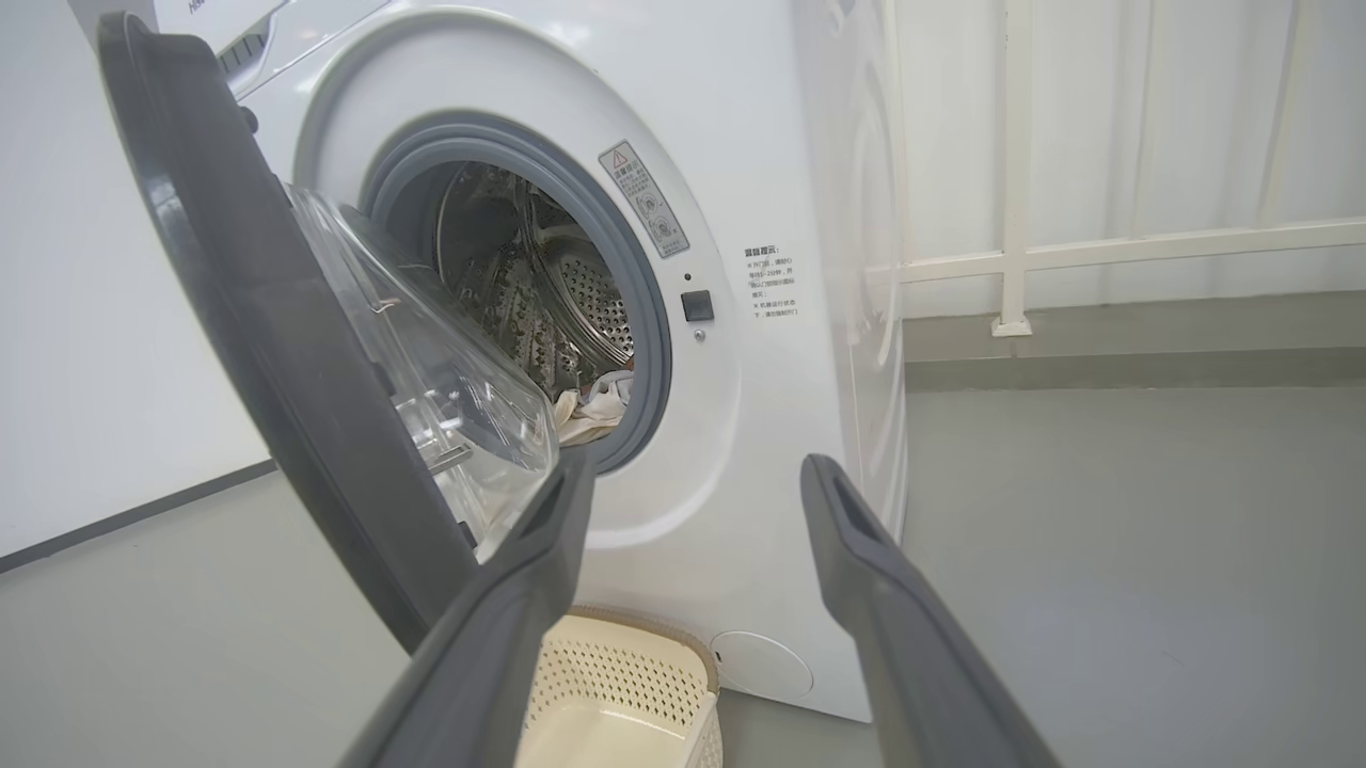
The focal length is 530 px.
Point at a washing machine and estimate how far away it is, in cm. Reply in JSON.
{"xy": [662, 131], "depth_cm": 31.9}
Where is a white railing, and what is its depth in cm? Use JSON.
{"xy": [941, 268], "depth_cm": 115.4}
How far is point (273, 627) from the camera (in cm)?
94.4
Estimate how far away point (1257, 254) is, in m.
0.984
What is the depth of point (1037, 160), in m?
1.031
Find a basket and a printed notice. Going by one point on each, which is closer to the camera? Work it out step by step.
Basket: pixel (623, 689), depth ≈ 62.9 cm
Printed notice: pixel (771, 273), depth ≈ 33.6 cm
Depths: 33.6 < 62.9
Answer: printed notice
